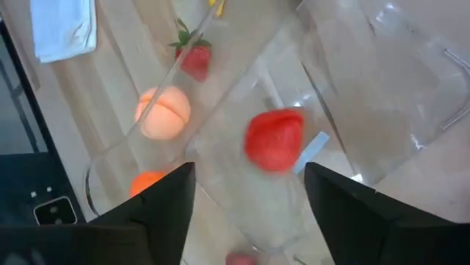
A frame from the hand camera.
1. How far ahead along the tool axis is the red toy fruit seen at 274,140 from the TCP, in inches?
2.9 inches forward.
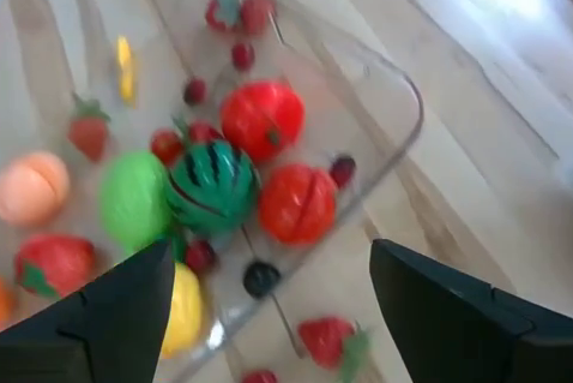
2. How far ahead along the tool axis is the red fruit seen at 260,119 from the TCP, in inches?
6.6 inches forward.
